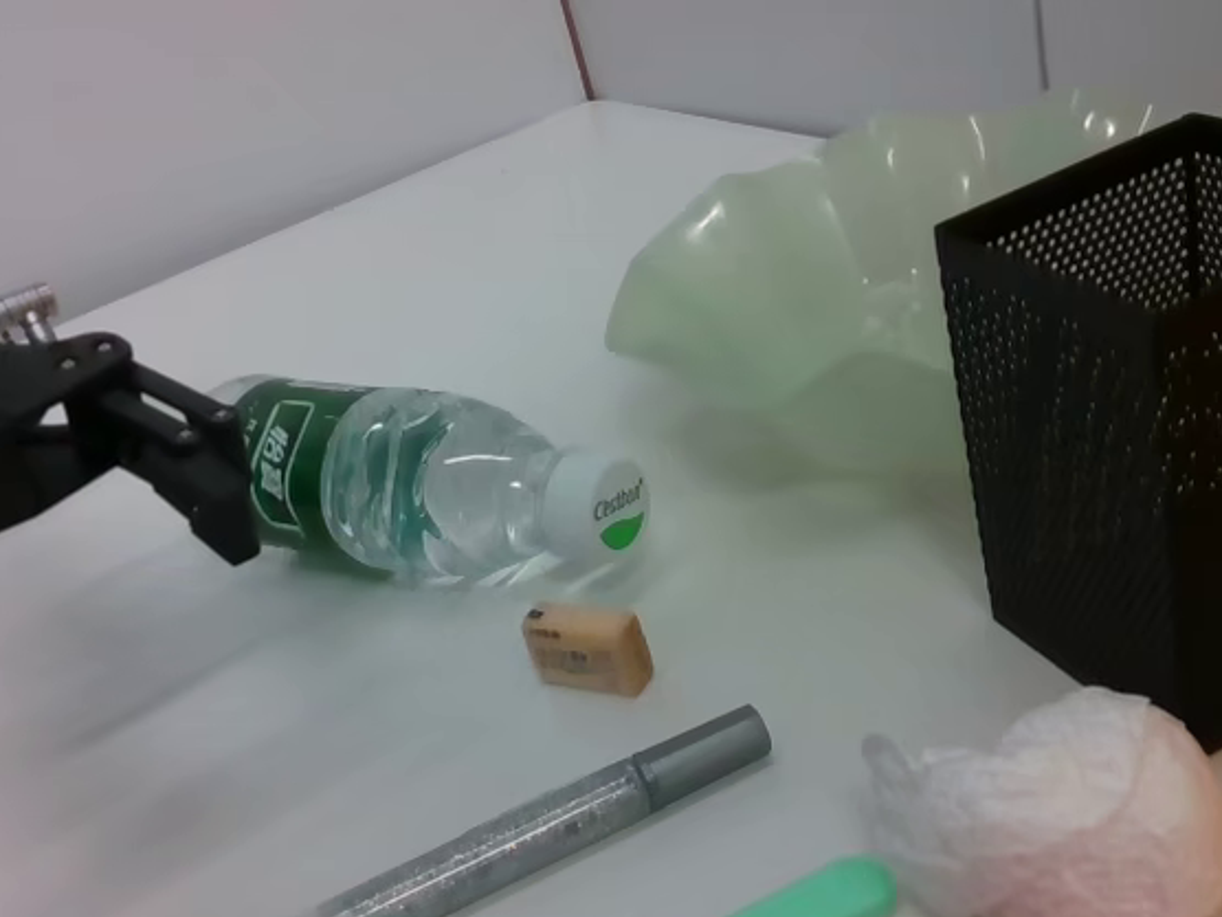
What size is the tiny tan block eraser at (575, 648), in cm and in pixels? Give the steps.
Real size: about 3.5 cm
Endpoints: (526, 644), (649, 655)
Size in the image = sqrt((649 - 526)^2 + (655 - 644)^2) = 123 px
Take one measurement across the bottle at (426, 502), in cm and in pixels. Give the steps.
Real size: about 6.0 cm
Endpoints: (419, 581), (436, 393)
Size in the image = sqrt((436 - 419)^2 + (581 - 393)^2) = 189 px
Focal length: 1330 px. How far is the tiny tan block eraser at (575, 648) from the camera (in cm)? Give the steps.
Depth = focal length * real size / size in the image = 1330 * 3.5 / 123 = 37.8 cm
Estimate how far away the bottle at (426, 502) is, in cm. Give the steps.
Depth = focal length * real size / size in the image = 1330 * 6.0 / 189 = 42.2 cm
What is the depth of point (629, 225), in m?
0.682
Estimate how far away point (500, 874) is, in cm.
30.7
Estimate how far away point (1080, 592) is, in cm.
30.0
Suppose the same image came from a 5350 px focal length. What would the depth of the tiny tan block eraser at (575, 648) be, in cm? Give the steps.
Depth = focal length * real size / size in the image = 5350 * 3.5 / 123 = 152.2 cm
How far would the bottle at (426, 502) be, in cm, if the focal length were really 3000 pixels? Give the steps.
Depth = focal length * real size / size in the image = 3000 * 6.0 / 189 = 95.2 cm
